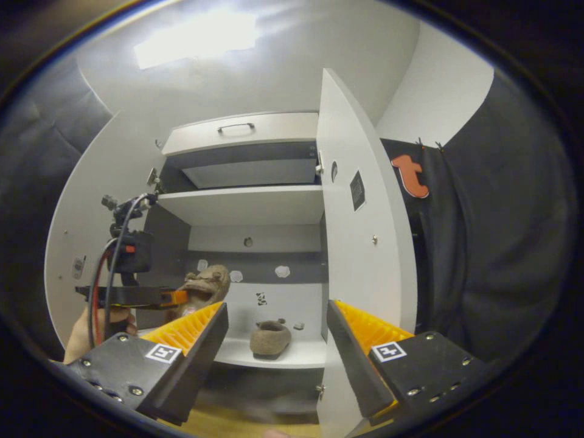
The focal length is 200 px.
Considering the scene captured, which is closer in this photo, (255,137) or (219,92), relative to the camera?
(255,137)

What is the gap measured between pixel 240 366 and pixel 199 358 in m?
0.350

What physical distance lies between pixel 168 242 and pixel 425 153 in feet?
4.472

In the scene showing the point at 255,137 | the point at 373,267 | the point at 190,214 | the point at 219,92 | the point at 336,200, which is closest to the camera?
the point at 373,267

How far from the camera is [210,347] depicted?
0.288 feet

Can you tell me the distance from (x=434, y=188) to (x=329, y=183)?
807 mm

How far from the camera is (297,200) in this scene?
522 millimetres

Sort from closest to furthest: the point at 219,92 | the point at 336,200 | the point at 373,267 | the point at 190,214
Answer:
1. the point at 373,267
2. the point at 336,200
3. the point at 190,214
4. the point at 219,92

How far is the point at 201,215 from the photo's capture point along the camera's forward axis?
1.970ft

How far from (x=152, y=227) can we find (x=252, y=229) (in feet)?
1.132

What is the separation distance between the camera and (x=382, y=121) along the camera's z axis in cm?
190.8

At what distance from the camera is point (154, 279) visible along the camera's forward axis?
0.435 metres

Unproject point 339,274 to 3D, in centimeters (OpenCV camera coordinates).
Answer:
(7.5, 9.8, 29.0)

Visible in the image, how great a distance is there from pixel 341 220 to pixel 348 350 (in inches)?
8.75

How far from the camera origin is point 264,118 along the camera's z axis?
55.1 centimetres

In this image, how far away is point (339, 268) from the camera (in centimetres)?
28.6

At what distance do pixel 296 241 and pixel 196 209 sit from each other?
352 millimetres

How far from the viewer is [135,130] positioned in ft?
1.092

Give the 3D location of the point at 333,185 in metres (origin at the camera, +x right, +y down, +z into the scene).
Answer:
(0.074, -0.068, 0.341)

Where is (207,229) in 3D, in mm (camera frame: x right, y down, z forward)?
(-317, 45, 683)

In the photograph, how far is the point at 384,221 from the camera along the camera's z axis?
14.6 cm

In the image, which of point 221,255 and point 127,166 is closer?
point 127,166

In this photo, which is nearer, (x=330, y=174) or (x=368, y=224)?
(x=368, y=224)
